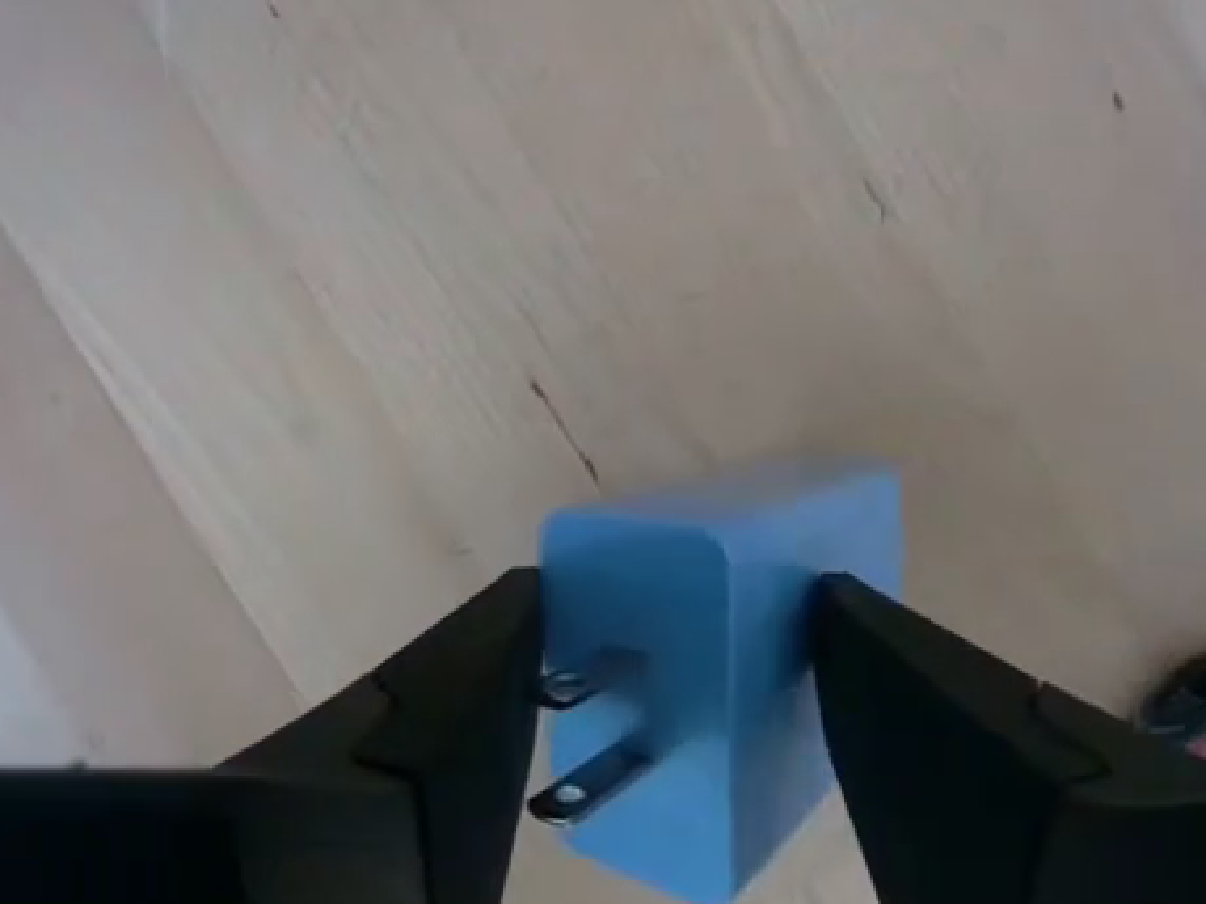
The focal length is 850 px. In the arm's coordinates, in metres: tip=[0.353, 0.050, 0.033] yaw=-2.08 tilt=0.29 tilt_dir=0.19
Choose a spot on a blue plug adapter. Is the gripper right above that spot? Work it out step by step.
Blue plug adapter: pixel (719, 666)
Where the gripper would land: (673, 607)
Offset right in the picture ≈ 0.007 m
Offset up in the picture ≈ -0.001 m
Picture right, in the arm's axes = (cos(yaw), sin(yaw)) = (cos(-2.08), sin(-2.08)) = (-0.487, -0.873)
Picture up, in the arm's axes = (-sin(yaw), cos(yaw)) = (0.873, -0.487)
Move = offset right · picture right + offset up · picture up = 0.007 · (-0.487, -0.873) + (-0.001) · (0.873, -0.487) = (-0.004, -0.006) m
Goal = tip + move = (0.353, 0.050) + (-0.004, -0.006) = (0.349, 0.044) m
Distance to move = √((-0.004)² + (-0.006)²) = 0.007 m
Lined up (within 0.02 m)? 0.007 < 0.02, so yes
